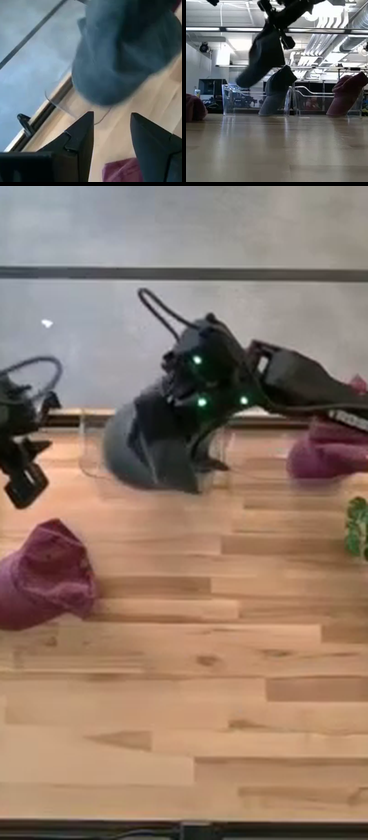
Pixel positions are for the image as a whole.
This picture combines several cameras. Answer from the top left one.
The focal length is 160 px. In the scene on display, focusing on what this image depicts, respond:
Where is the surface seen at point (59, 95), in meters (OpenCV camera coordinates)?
(-0.098, 0.016, 0.530)

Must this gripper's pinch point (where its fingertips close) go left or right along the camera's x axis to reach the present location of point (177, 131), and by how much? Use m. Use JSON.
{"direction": "right", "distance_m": 0.215}

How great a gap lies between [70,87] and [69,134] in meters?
0.47

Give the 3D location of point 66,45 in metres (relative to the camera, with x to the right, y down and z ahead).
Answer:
(-0.257, -0.486, 1.763)

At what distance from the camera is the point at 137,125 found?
3.53 inches

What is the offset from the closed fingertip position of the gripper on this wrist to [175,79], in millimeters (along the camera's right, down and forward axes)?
(241, -55, 373)

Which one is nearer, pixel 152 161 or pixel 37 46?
pixel 152 161

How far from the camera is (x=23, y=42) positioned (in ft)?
6.24

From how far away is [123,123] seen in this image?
18.14 inches

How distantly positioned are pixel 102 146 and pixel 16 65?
1.62 metres

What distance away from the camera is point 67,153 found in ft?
0.18

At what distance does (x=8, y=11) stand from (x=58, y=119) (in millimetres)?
2265

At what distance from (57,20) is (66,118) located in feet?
5.75

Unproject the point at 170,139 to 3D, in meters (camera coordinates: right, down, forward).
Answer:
(0.034, 0.021, 0.068)

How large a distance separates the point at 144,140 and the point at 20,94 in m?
1.68

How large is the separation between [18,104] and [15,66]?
459mm

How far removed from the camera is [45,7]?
2114mm

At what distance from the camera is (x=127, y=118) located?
46.4 cm

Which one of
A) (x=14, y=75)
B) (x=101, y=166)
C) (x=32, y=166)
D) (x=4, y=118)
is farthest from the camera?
(x=14, y=75)

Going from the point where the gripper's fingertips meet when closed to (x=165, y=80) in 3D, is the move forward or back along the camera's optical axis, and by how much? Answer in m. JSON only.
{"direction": "forward", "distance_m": 0.378}

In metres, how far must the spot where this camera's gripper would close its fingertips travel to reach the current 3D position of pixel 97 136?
0.37

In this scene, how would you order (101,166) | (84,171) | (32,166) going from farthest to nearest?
1. (101,166)
2. (84,171)
3. (32,166)

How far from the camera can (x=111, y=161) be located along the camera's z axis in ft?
1.40

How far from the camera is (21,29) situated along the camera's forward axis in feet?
6.61

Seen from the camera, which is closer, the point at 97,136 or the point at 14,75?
the point at 97,136

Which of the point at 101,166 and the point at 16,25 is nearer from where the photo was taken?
the point at 101,166

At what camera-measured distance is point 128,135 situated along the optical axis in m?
0.44
